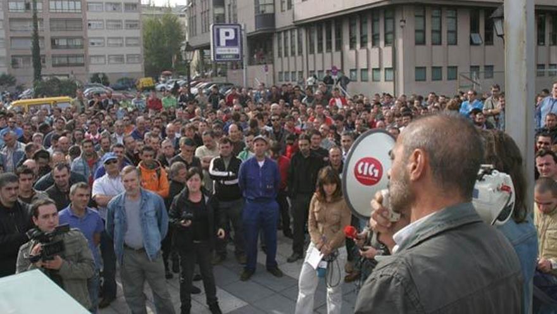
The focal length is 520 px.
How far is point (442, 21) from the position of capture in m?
28.6

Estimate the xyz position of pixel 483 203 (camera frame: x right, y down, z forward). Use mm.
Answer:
(978, 223, 2492)

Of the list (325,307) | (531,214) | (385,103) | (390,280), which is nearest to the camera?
(390,280)

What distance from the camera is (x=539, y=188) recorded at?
4.19 meters

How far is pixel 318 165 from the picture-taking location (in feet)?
27.0

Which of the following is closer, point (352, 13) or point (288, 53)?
point (352, 13)

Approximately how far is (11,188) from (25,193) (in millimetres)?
1027

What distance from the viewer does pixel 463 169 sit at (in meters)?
1.64

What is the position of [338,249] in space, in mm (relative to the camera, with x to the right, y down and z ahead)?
(675, 1042, 5902)

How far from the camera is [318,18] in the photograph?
3350cm

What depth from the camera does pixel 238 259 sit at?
26.8 feet

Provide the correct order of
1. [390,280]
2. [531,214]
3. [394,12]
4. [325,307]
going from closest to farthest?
[390,280] → [531,214] → [325,307] → [394,12]

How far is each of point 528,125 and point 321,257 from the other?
2649mm

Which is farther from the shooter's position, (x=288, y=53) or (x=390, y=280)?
(x=288, y=53)

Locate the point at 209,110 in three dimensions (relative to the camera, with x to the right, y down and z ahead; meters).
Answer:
(-2.14, -1.46, 16.34)

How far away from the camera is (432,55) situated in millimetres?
28594

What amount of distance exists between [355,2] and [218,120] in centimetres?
1951

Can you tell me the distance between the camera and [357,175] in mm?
2891

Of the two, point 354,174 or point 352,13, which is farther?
point 352,13

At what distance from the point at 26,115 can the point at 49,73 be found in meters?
68.8

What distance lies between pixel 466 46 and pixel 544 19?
654cm

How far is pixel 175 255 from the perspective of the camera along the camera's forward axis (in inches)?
304

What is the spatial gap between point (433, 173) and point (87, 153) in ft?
25.5
